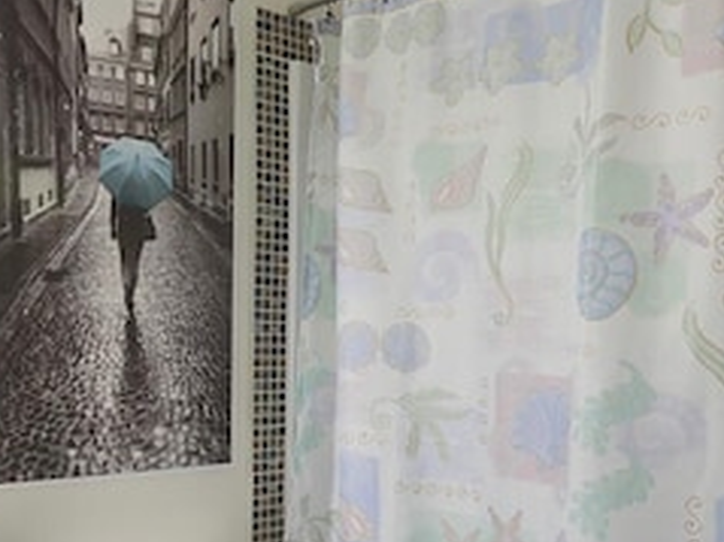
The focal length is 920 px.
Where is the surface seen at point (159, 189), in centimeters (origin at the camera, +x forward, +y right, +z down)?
(189, -43, -17)

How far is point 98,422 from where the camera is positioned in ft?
5.75

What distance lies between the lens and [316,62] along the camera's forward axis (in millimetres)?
2272

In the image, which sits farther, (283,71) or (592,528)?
(283,71)

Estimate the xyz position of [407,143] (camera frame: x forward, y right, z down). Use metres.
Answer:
(2.04, 0.08, -0.26)

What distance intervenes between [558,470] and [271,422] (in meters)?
0.67

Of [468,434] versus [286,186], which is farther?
[286,186]

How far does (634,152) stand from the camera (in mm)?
1703

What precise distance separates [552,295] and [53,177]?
3.14 ft

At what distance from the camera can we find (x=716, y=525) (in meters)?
1.60

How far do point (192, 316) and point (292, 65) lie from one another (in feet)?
2.23

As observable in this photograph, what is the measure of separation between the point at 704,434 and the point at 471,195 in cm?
62

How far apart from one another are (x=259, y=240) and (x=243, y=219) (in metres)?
0.07

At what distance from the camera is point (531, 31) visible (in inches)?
75.1

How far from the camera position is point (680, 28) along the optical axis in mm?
1683

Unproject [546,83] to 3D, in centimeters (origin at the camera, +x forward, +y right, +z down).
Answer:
(188, 32, -34)

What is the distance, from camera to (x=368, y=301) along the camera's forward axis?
205cm

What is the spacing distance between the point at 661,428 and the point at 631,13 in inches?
27.2

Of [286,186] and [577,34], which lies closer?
[577,34]

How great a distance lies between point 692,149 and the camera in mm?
1657

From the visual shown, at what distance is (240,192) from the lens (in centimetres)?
211
